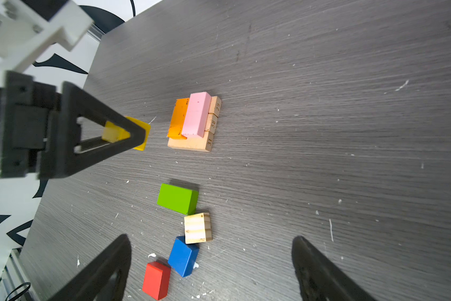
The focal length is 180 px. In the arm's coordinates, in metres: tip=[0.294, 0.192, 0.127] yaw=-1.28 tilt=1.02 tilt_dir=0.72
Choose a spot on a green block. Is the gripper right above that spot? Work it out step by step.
Green block: pixel (178, 198)
Going straight down, the gripper lands at: (273, 235)
Error right in the image ≈ -0.117 m
Error up in the image ≈ 0.042 m
Image right, in the arm's axes = (cos(yaw), sin(yaw)) = (cos(-1.28), sin(-1.28)) = (0.287, -0.958)
Image up, in the arm's axes = (-sin(yaw), cos(yaw)) = (0.958, 0.287)
Move = error right × image right + error up × image up = -0.117 × (0.287, -0.958) + 0.042 × (0.958, 0.287) = (0.007, 0.124) m
New position = tip + move = (0.294, 0.192) + (0.007, 0.124) = (0.301, 0.316) m
Length of the move = √(0.007² + 0.124²) = 0.124 m
Lined up (within 0.02 m)? 0.124 ≥ 0.02, so no
